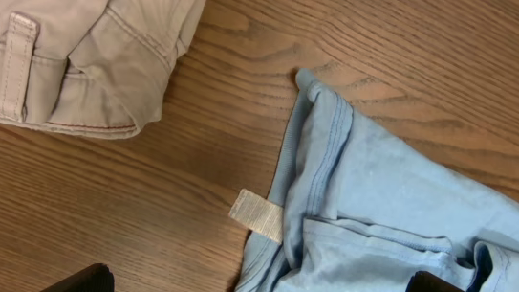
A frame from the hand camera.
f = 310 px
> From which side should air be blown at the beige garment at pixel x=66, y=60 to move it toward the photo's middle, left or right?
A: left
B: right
A: left
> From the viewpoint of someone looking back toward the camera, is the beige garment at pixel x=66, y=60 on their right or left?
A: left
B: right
B: right
